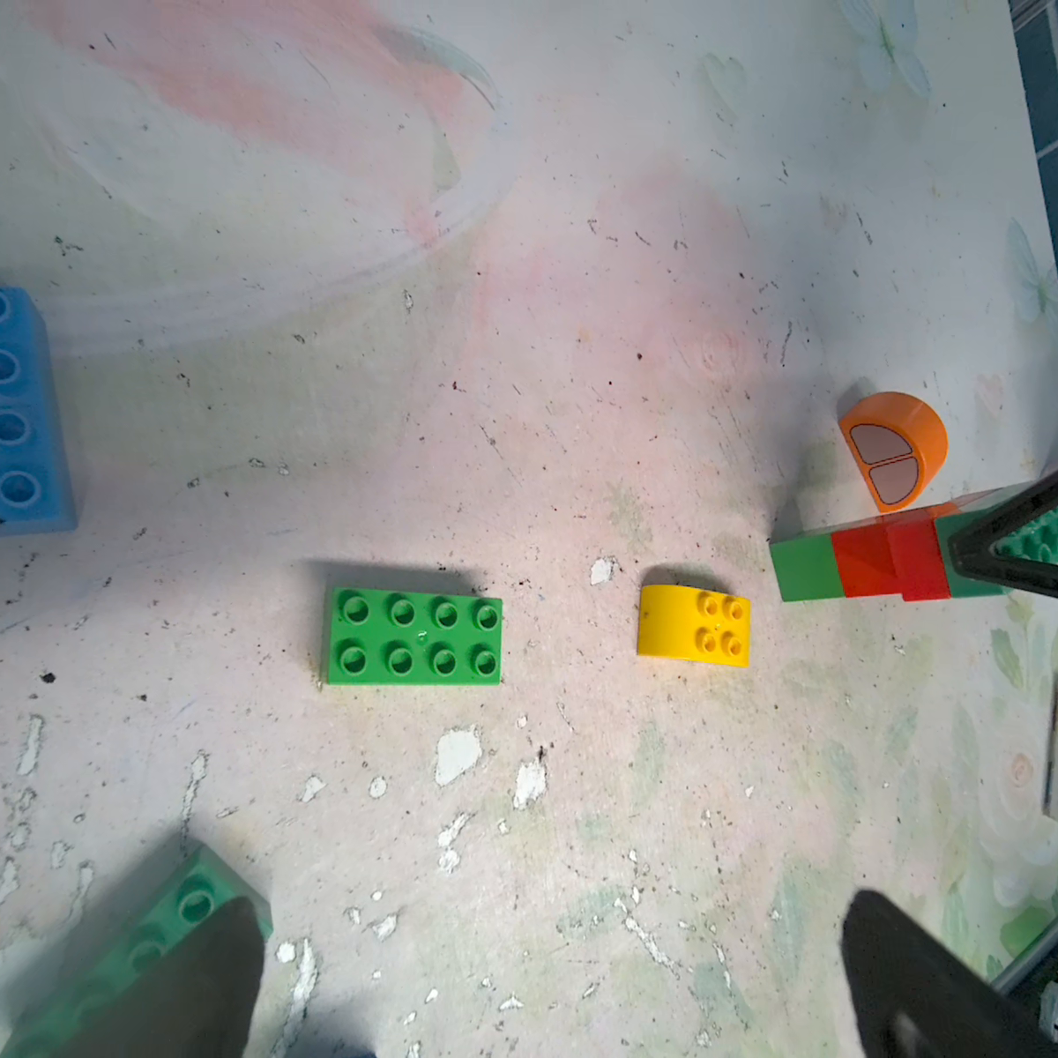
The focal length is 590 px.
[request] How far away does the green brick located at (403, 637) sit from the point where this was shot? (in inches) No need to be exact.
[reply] 8 inches
